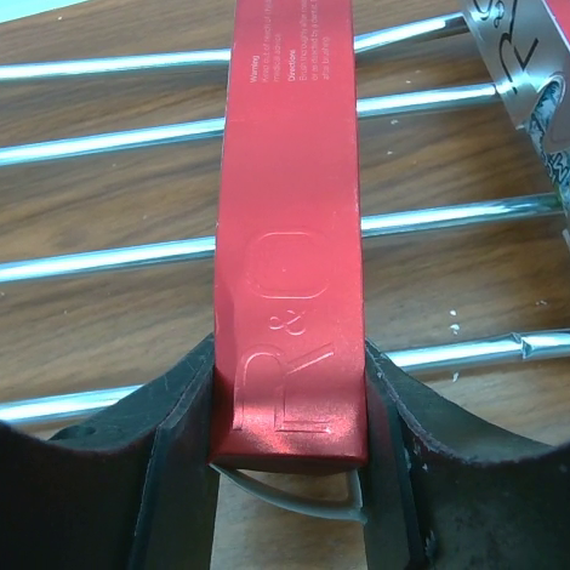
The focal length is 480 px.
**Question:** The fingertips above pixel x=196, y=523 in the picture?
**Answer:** yes

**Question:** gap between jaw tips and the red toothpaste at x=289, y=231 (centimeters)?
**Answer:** 4.0 cm

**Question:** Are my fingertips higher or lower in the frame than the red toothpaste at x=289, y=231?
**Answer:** lower

